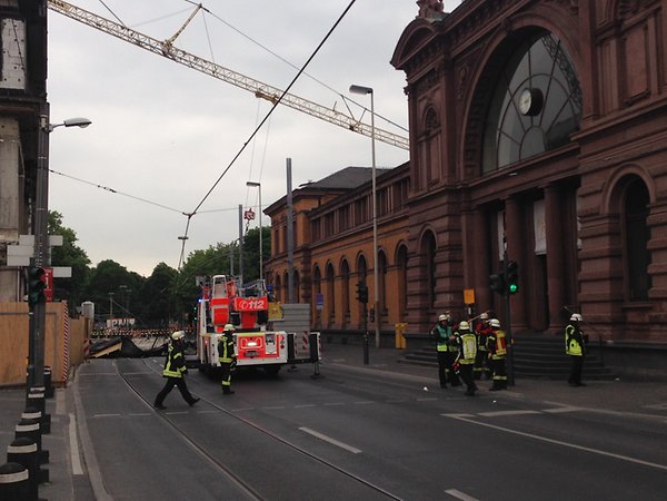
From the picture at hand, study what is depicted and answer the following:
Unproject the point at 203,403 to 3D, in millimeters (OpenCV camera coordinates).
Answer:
(-2864, 3380, 16953)

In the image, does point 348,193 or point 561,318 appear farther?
point 348,193

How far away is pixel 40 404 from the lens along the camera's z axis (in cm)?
1178

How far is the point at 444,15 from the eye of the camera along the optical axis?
3241 centimetres

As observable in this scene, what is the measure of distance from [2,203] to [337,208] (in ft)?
82.5

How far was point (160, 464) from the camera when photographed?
9.81 meters

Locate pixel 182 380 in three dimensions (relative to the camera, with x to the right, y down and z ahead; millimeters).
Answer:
(-3162, 2718, 16094)

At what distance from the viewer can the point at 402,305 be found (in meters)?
39.0

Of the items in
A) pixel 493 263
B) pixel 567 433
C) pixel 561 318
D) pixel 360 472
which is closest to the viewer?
pixel 360 472

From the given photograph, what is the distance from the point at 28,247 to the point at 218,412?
5090 millimetres

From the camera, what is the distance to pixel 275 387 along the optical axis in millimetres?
20125

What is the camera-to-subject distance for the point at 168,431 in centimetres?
1276

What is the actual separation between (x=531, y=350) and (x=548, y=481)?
15.4 metres

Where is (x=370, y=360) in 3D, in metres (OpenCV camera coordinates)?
(1.52, 4.47, 31.27)

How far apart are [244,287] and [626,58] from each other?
1380cm

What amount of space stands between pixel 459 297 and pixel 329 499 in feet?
78.2

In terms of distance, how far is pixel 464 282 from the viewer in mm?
30672

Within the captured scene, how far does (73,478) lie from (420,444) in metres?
4.61

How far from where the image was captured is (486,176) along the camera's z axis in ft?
95.5

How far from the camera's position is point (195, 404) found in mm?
16609

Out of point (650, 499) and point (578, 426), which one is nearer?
point (650, 499)

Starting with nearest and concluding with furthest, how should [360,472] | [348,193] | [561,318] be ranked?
[360,472]
[561,318]
[348,193]

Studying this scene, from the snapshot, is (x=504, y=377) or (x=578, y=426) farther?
(x=504, y=377)
